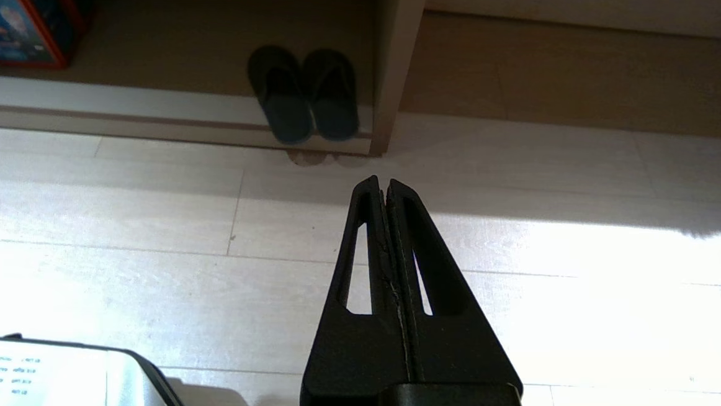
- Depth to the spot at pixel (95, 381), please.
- 40.1 cm
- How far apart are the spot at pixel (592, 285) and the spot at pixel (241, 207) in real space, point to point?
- 71.3 cm
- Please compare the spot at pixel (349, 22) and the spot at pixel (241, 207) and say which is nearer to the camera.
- the spot at pixel (241, 207)
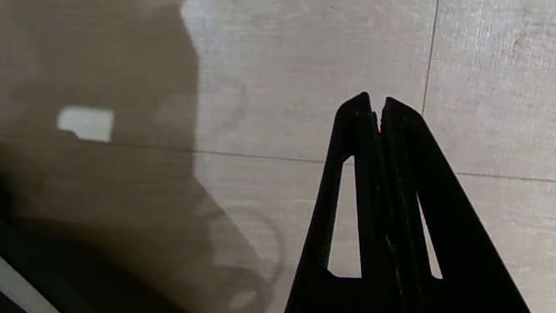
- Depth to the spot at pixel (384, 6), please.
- 46.8 cm
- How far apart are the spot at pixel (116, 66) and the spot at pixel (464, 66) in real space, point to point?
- 31.9 cm
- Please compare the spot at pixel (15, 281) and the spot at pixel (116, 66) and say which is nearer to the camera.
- the spot at pixel (15, 281)
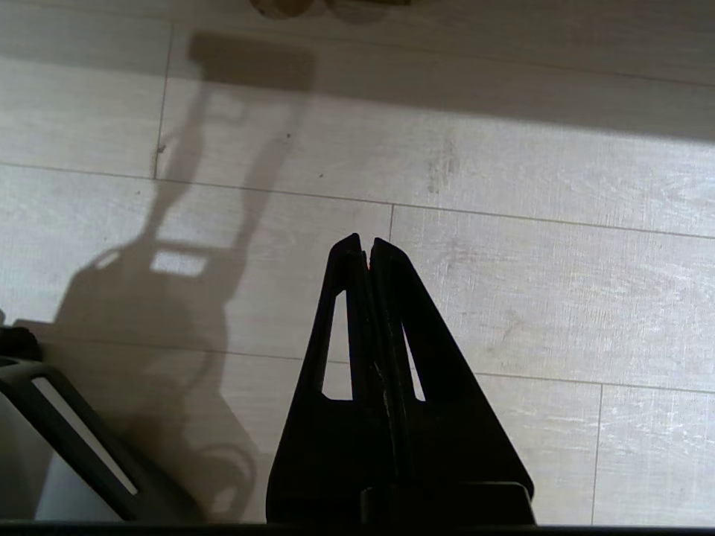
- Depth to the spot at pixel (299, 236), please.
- 58.6 cm
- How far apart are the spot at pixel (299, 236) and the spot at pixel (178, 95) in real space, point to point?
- 22.5 cm
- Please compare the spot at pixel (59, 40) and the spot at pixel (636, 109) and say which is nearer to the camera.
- the spot at pixel (59, 40)
